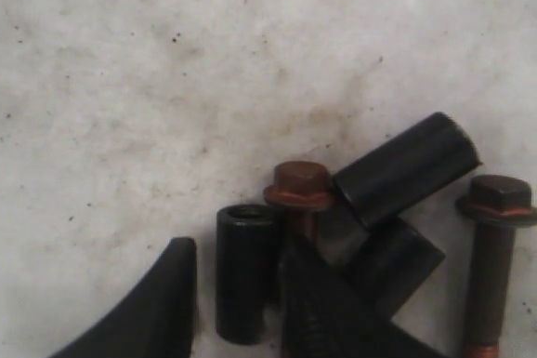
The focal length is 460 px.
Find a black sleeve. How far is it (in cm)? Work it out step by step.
Pixel: (247, 289)
Edges: (246, 344), (250, 205)
Apparent span = √((250 - 246)² + (344 - 205)²) = 139 px
Real span ≈ 3.6 cm
Distance = focal length · real span / apparent span = 460 · 3.6 / 139 = 11.9 cm
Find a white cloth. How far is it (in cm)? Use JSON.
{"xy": [82, 80], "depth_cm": 12.7}
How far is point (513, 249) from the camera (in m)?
0.125
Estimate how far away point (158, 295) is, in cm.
8.6
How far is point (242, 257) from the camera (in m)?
0.117
